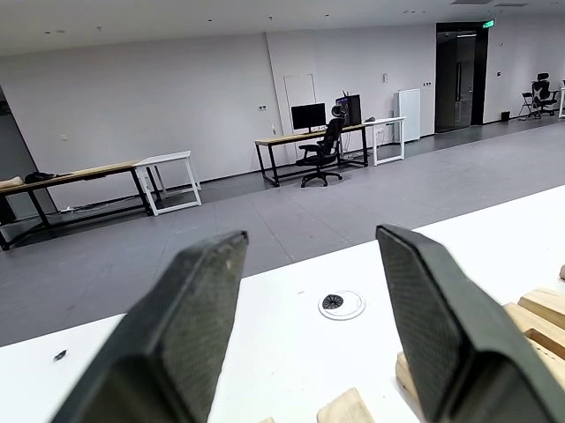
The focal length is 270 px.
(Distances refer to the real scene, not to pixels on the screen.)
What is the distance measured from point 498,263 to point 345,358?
0.28 meters

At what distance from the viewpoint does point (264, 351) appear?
29.5 centimetres

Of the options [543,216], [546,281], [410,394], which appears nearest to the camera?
[410,394]

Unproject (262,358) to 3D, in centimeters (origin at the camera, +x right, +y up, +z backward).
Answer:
(-2.9, -14.3, -28.6)

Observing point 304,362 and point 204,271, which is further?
point 304,362

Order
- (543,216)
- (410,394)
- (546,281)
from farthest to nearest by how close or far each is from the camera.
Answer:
(543,216) → (546,281) → (410,394)

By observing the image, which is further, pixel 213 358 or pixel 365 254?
pixel 365 254

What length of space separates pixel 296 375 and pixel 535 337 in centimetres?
22.8

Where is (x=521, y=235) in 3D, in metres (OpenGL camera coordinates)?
(0.391, -0.019, -0.450)

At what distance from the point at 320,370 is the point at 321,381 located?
0.01 meters

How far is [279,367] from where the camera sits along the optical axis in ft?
0.90

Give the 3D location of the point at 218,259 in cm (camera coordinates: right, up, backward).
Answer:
(-2.0, -1.0, -7.4)

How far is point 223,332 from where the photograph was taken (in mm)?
76

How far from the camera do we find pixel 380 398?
0.751ft

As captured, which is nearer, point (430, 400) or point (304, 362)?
point (430, 400)

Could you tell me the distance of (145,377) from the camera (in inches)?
1.93

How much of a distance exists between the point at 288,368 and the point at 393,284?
226 mm

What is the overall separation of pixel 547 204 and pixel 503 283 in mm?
336

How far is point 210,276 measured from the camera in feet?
0.23

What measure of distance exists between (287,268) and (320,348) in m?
0.17

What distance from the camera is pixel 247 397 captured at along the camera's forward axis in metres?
0.25

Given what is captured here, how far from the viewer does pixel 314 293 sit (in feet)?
1.23

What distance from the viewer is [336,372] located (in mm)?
260
